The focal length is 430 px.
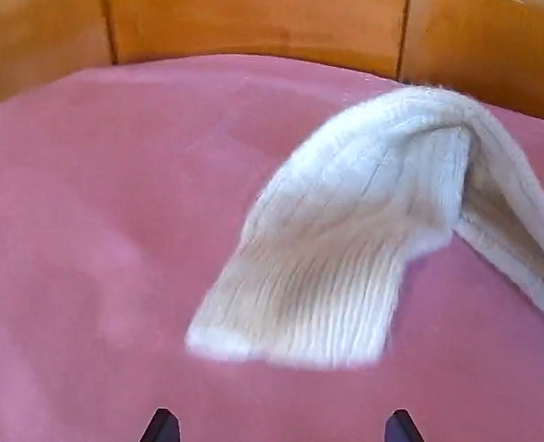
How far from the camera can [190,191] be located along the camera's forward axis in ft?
0.84

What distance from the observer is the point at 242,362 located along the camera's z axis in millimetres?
167

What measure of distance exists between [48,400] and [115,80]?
13.81 inches

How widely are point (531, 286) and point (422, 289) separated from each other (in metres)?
0.06

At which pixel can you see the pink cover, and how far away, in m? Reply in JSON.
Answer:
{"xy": [6, 281], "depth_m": 0.204}

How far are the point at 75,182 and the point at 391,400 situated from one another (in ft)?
0.77

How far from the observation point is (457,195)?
7.84 inches

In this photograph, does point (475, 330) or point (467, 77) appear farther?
point (467, 77)

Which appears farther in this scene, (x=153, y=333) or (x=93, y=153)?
(x=93, y=153)

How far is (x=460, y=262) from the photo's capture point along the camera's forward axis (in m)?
0.21

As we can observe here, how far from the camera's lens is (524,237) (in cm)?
19.0

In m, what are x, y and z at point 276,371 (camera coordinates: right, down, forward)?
(0.002, 0.060, 0.164)

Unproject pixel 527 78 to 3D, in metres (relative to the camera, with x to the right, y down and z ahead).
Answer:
(0.253, -0.160, 0.367)

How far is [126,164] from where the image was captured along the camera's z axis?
0.28m

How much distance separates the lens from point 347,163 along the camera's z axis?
8.11 inches

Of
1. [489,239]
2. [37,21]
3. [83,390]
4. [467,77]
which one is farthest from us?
[37,21]

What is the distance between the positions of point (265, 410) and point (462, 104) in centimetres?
16.1

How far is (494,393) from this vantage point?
0.15m
